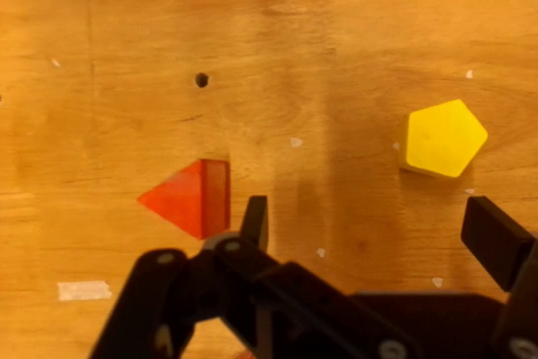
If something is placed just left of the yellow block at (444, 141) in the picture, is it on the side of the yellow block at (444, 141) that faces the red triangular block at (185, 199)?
yes
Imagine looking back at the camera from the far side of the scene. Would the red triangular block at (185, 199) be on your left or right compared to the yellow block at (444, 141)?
right
